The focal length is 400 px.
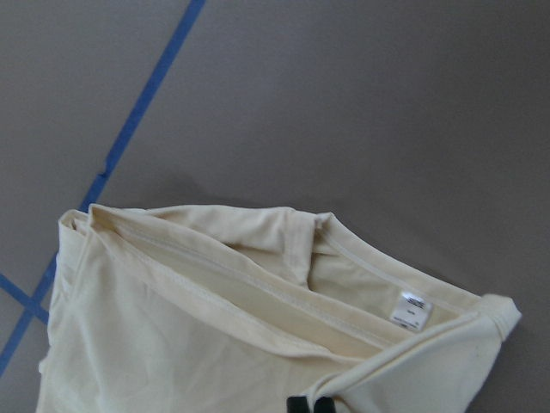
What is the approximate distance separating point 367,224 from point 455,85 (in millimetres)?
103

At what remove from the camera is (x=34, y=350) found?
32.5 centimetres

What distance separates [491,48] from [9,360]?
1.408 ft

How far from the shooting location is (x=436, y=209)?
0.827 feet

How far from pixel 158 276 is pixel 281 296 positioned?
85 mm

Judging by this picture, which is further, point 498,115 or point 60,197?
point 60,197

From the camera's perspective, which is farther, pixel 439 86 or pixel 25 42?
pixel 25 42

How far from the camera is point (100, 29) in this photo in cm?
28.9

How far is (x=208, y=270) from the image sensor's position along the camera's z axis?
0.884ft

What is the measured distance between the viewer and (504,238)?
0.244 meters

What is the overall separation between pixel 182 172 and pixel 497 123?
0.688 feet

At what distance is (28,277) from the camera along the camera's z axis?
320 mm

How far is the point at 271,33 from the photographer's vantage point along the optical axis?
27.0cm

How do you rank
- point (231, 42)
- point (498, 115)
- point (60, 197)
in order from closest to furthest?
point (498, 115)
point (231, 42)
point (60, 197)

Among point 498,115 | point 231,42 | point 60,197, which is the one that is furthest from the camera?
point 60,197

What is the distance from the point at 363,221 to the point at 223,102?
0.411 ft

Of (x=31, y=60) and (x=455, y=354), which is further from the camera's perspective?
(x=31, y=60)

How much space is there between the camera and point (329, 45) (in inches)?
10.34

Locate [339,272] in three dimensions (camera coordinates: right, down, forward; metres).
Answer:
(0.041, 0.044, 0.262)

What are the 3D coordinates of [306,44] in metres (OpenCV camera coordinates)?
(0.020, -0.107, 0.266)

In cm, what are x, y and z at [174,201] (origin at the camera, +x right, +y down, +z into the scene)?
(-7.4, -0.3, 29.0)

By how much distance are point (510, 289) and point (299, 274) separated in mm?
131

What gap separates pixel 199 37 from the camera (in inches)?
10.98
